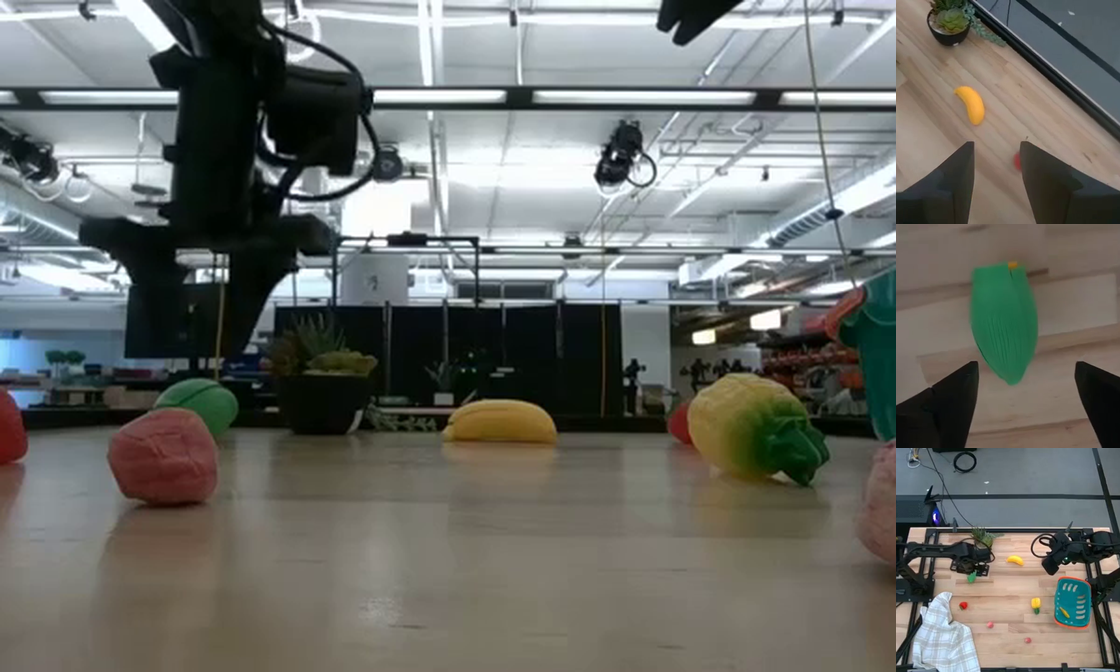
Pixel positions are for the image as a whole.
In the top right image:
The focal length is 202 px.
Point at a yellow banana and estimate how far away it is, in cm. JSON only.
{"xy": [972, 104], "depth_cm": 42.6}
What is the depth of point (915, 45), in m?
0.505
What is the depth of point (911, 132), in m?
0.427
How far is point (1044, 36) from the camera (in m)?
1.637
